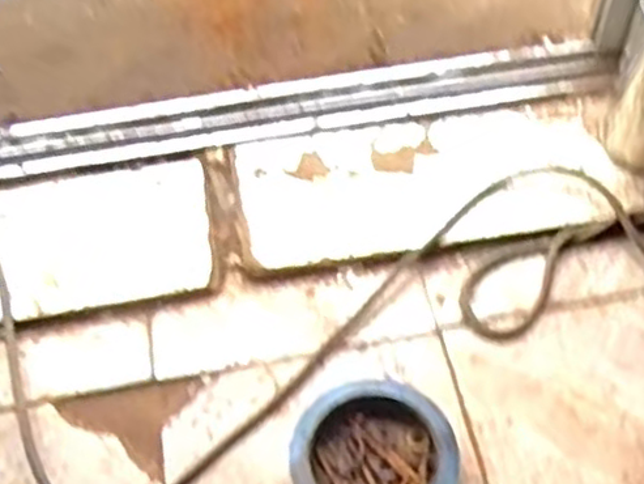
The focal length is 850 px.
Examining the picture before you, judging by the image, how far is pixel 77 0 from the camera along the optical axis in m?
1.20

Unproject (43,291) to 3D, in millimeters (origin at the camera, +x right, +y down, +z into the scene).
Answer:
(-318, 57, 984)

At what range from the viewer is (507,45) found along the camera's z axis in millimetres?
1193

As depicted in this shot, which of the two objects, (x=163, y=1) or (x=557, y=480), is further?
(x=163, y=1)

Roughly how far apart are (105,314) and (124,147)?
23.7 centimetres

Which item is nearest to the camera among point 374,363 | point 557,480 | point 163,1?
point 557,480

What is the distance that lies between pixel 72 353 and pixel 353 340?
31.2cm

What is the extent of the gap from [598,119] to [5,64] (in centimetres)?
79.3

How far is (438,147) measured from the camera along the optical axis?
1.09m

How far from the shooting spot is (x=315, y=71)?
1181mm

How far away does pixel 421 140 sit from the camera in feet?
3.62

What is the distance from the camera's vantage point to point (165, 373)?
3.055 ft

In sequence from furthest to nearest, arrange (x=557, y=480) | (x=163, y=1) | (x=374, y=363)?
(x=163, y=1), (x=374, y=363), (x=557, y=480)

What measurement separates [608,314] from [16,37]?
2.797ft

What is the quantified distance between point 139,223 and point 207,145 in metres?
0.14

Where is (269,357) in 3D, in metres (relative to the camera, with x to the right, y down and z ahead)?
(-0.057, 0.127, 0.933)

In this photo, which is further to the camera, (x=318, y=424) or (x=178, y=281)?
(x=178, y=281)

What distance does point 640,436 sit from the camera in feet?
2.84

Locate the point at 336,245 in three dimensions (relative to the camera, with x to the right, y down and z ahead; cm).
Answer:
(1.7, 0.4, 100.9)

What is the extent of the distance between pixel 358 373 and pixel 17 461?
0.36m

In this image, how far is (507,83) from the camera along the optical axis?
3.763ft

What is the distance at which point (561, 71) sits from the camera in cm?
115.4

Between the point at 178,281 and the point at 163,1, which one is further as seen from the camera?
the point at 163,1
